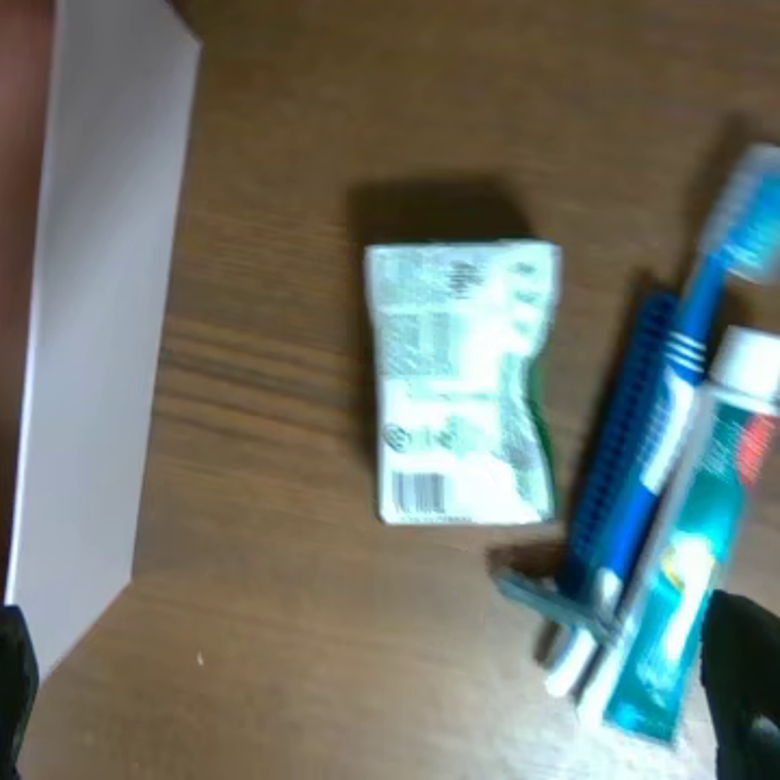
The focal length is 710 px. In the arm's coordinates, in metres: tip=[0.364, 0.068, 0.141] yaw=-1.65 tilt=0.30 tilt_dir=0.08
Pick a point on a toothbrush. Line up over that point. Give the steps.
Toothbrush: pixel (763, 217)
Going straight down, the gripper lands at: (364, 432)
Gap right in the image ≈ 0.123 m
Gap up in the image ≈ 0.072 m
Image right, in the arm's axes = (cos(yaw), sin(yaw)) = (cos(-1.65), sin(-1.65)) = (-0.079, -0.997)
Image up, in the arm's axes = (-sin(yaw), cos(yaw)) = (0.997, -0.079)
Move = gap right × image right + gap up × image up = 0.123 × (-0.079, -0.997) + 0.072 × (0.997, -0.079) = (0.062, -0.128) m
Target = tip + move = (0.364, 0.068) + (0.062, -0.128) = (0.426, -0.060) m
Distance to move = √(0.062² + (-0.128)²) = 0.142 m
Lined up before the move (within 0.02 m)? 0.142 ≥ 0.02, so no
